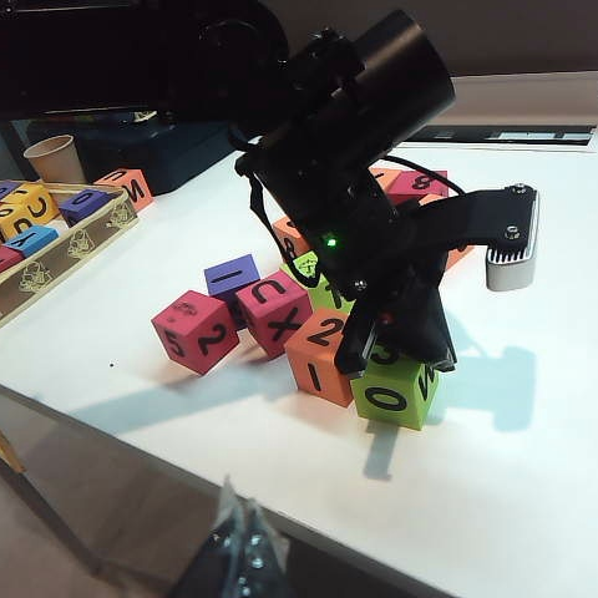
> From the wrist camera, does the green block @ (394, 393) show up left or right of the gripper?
Going by the photo, right.
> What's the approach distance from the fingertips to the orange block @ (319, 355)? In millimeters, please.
Roughly 277 mm ahead of the tips.
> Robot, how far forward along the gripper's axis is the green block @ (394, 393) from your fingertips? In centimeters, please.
That'd be 24.0 cm.
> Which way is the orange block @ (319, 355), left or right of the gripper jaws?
Right, no doubt.
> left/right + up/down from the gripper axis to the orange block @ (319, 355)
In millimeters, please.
Move the gripper 22 mm right and 177 mm down.
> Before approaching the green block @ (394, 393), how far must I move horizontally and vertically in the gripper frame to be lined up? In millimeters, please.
Aligning the claw with the green block @ (394, 393) in the gripper's own frame takes 73 mm right and 181 mm down.
